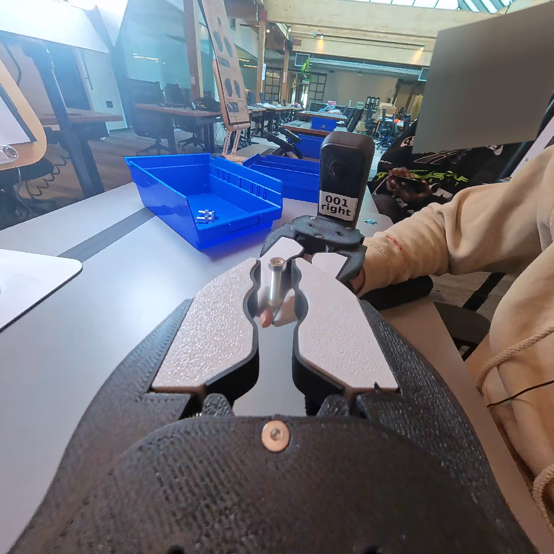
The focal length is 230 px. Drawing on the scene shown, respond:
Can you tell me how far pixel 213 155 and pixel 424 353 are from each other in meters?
0.65

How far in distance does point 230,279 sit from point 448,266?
0.42m

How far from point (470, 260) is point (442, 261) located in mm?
34

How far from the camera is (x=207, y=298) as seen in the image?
95mm

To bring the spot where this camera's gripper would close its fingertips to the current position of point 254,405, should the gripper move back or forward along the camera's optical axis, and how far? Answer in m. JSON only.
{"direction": "forward", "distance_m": 0.080}

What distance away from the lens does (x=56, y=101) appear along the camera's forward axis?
49.4 cm

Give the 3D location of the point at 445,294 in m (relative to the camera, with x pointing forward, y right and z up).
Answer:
(1.589, 1.151, -0.119)

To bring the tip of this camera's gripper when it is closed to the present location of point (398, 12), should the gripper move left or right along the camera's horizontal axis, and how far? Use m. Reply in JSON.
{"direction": "right", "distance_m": 2.554}

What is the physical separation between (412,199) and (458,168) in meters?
0.21

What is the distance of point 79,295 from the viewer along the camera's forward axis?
12.30 inches

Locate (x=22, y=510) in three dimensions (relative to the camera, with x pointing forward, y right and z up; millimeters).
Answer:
(155, -170, -156)

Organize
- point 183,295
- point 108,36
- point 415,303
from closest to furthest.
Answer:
point 183,295 → point 415,303 → point 108,36

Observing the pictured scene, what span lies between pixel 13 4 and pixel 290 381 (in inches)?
27.74

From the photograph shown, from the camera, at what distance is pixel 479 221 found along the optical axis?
0.33 m

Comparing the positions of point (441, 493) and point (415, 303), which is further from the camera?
point (415, 303)

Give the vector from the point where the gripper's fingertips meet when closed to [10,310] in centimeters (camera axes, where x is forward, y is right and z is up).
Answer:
(13.2, -31.7, -4.8)

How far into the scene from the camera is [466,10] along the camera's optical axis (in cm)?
463.9

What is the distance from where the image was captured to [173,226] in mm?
469

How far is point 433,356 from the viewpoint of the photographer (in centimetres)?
29.3

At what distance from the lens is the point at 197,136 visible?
4356 millimetres

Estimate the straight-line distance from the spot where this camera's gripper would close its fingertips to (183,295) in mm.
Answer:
234

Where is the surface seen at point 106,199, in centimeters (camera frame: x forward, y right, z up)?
(56.8, -41.7, 18.9)

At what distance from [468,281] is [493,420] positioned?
1934mm

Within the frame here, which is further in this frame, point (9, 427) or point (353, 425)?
point (9, 427)

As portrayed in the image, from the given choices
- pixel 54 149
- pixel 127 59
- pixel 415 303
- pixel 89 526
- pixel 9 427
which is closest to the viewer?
pixel 89 526

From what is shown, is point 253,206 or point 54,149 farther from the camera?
point 54,149

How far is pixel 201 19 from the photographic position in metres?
4.51
